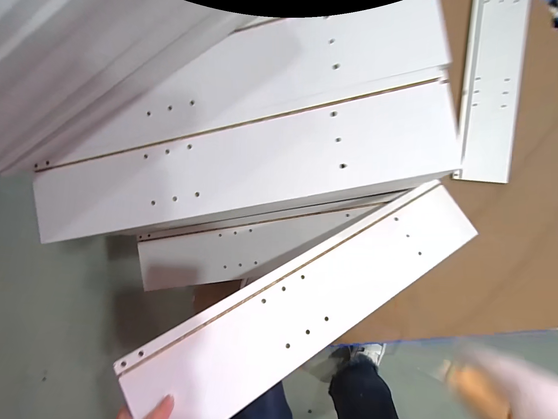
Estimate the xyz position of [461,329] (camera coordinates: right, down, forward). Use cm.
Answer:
(47.5, 31.3, 70.0)

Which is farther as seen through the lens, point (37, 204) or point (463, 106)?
point (463, 106)

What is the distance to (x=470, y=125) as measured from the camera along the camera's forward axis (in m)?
0.653

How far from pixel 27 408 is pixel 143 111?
1.322 metres

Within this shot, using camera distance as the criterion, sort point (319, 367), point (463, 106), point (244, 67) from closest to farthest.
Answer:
point (244, 67), point (463, 106), point (319, 367)

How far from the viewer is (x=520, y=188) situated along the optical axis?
2.117ft

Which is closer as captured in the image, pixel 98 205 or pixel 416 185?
pixel 98 205

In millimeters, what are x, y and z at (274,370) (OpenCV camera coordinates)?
(-6, 202, 337)

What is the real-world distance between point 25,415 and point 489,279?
1.628 m

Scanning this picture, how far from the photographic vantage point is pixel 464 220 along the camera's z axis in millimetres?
466

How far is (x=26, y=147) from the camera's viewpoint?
13.47 inches

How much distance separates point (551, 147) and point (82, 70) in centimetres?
92.2

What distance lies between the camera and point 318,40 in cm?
33.0

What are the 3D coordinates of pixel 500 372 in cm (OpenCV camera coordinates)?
(20.4, 15.0, 24.9)

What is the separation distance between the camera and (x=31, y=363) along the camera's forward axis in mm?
1010

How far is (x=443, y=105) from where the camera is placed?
316 millimetres

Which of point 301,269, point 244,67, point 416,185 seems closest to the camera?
point 244,67

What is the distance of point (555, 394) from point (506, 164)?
588 millimetres

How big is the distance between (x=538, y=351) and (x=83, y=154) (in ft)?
3.998

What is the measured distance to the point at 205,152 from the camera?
0.352 metres

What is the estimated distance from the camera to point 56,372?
1.054 m

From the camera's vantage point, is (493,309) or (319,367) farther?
(319,367)

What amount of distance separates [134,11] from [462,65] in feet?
2.415
